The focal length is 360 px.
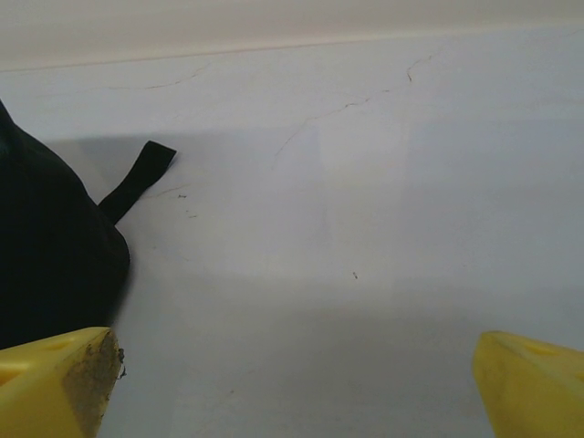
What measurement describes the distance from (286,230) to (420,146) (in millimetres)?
117

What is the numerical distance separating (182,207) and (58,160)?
8.1 centimetres

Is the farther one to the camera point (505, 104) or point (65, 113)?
point (65, 113)

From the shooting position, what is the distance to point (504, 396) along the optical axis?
8.2 cm

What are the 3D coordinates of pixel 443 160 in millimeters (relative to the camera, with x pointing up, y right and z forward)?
(39, 105, 242)

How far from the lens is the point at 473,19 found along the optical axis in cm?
37.1

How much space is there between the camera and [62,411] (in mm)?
74

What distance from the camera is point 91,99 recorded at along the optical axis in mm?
381

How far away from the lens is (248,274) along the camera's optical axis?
0.20 m

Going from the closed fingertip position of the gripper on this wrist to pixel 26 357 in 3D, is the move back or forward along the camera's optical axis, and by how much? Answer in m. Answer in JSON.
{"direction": "back", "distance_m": 0.020}

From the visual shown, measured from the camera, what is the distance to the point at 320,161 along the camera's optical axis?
0.26m

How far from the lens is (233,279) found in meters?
0.20

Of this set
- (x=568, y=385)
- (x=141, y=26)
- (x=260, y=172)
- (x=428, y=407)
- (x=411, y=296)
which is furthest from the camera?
(x=141, y=26)

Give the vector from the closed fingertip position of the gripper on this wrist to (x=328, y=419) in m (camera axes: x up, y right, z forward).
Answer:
(-0.051, 0.015, 0.056)

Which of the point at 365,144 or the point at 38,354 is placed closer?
the point at 38,354

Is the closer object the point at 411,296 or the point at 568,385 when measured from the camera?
the point at 568,385

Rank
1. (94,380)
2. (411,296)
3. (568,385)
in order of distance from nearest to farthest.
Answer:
1. (568,385)
2. (94,380)
3. (411,296)

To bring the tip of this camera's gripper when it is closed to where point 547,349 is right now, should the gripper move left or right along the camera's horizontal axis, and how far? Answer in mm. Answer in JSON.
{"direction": "right", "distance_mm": 56}

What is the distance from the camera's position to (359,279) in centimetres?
19.1

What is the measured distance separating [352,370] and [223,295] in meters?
0.08

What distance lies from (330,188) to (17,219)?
6.67 inches

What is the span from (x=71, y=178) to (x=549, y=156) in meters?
0.29

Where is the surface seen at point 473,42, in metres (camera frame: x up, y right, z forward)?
(0.171, 0.179, 0.345)

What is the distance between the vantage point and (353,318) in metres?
0.18

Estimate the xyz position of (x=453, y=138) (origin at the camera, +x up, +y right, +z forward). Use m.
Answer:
(0.057, 0.118, 0.255)

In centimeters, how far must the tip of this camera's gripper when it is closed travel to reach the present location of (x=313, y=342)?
8.3

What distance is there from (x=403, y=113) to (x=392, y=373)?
0.663ft
